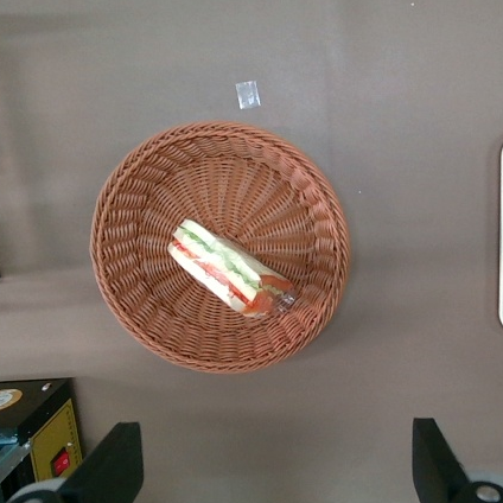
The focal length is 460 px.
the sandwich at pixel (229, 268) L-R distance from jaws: left by 6.9 cm
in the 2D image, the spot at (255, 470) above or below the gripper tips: below
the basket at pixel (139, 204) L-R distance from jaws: left by 18.7 cm
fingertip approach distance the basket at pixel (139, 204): 39.9 cm
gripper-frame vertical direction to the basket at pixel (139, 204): up
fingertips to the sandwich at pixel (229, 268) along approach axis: 32.3 cm
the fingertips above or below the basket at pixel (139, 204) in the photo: below
